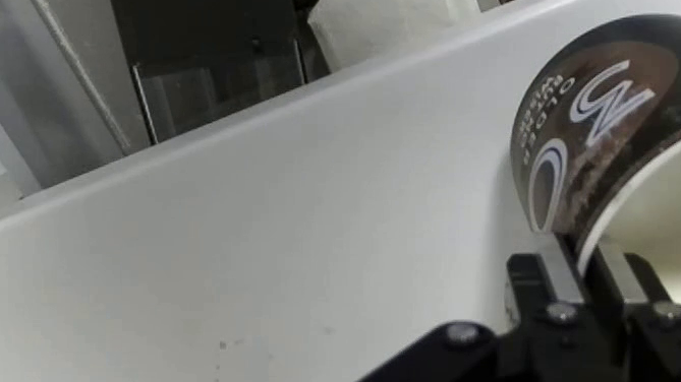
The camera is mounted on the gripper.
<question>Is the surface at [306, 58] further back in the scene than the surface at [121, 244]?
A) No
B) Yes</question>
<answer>B) Yes</answer>
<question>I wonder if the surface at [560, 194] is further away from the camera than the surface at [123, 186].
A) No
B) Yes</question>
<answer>A) No</answer>
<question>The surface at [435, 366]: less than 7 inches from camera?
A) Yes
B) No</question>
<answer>A) Yes</answer>
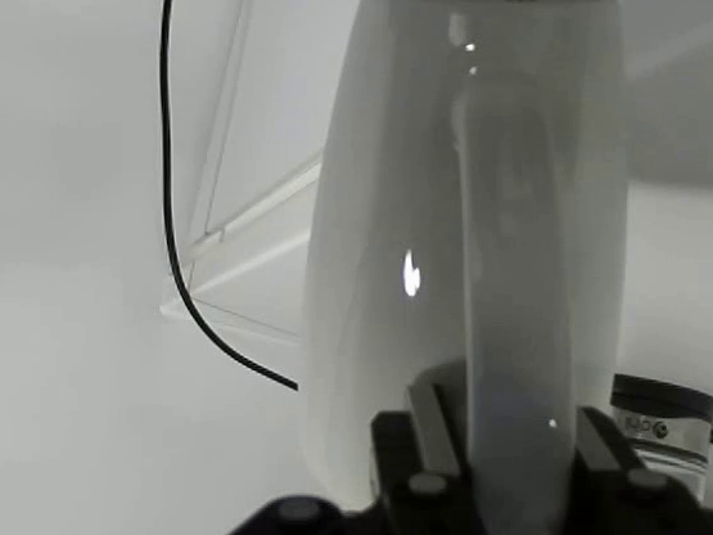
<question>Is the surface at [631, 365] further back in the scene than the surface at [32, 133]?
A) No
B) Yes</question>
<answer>A) No</answer>
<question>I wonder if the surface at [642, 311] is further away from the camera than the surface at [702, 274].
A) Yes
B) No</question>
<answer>A) Yes</answer>
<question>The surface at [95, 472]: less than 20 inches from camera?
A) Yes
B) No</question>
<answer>B) No</answer>
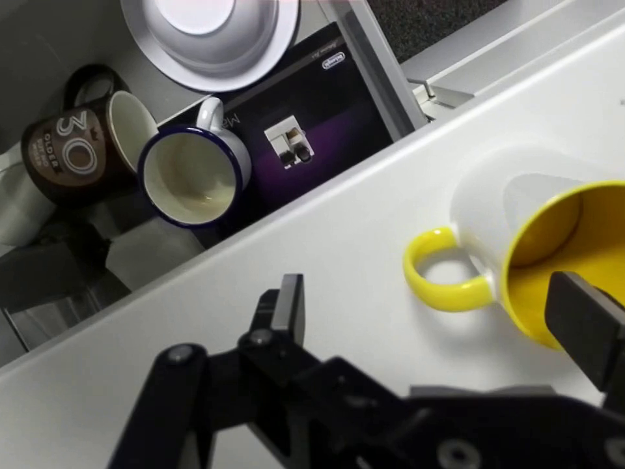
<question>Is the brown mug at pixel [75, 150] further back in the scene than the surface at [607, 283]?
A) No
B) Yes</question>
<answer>B) Yes</answer>
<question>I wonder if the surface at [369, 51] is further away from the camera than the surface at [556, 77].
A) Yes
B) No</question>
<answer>A) Yes</answer>
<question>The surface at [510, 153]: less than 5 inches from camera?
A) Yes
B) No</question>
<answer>B) No</answer>
